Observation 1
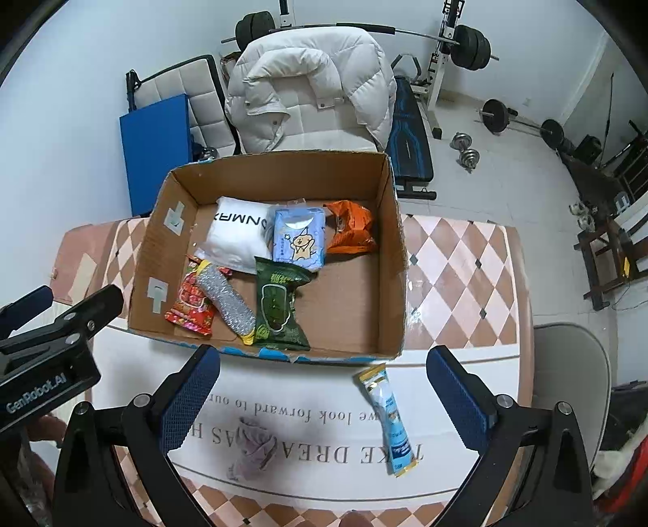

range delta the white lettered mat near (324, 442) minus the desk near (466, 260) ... -3 inches
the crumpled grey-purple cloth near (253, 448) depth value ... 10 inches
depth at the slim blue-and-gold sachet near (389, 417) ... 11 inches
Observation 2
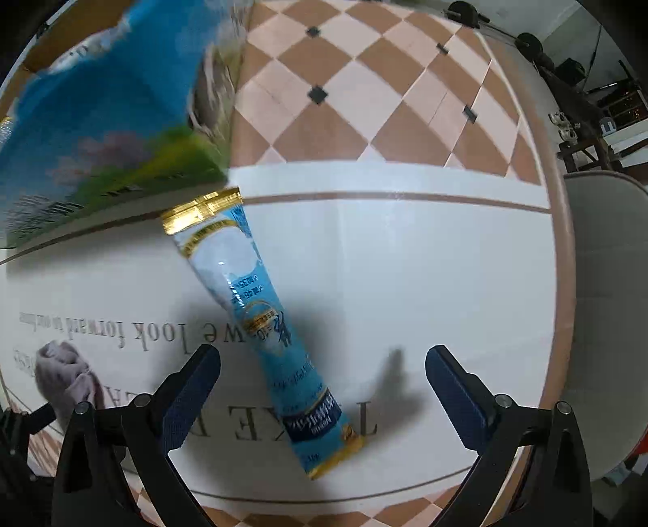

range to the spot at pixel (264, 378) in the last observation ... 5 inches
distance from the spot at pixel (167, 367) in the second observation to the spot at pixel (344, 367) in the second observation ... 4 inches
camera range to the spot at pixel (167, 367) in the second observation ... 5 inches
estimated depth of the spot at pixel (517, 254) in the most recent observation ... 5 inches
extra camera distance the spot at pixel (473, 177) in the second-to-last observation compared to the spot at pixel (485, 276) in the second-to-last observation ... 34 inches
